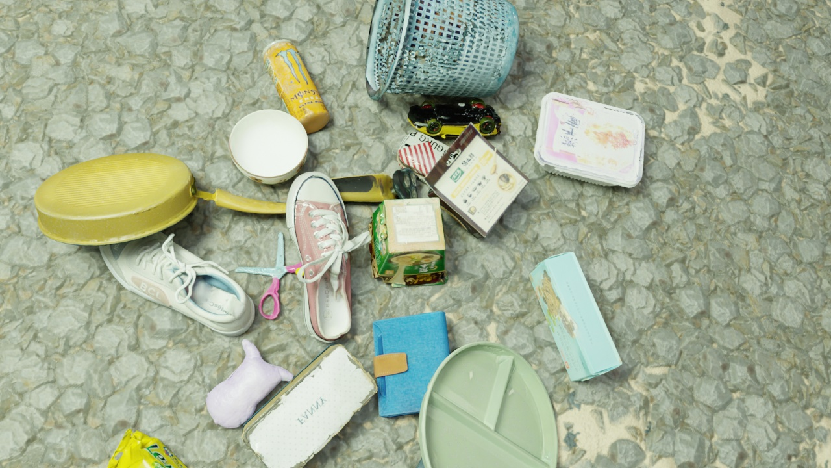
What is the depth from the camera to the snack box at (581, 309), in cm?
85.2
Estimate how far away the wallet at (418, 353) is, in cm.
80.7
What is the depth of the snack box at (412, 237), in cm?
84.7
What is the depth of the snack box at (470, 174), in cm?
87.3
